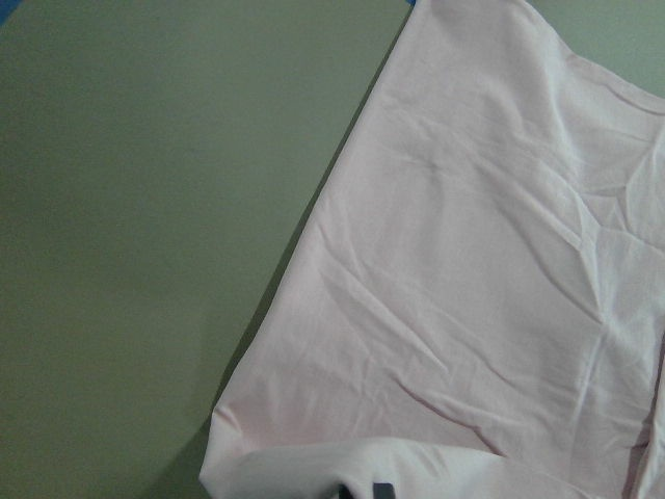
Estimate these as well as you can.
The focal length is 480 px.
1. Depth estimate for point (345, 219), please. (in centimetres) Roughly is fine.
29
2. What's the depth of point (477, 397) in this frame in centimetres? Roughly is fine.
29
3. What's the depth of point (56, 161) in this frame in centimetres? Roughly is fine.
27
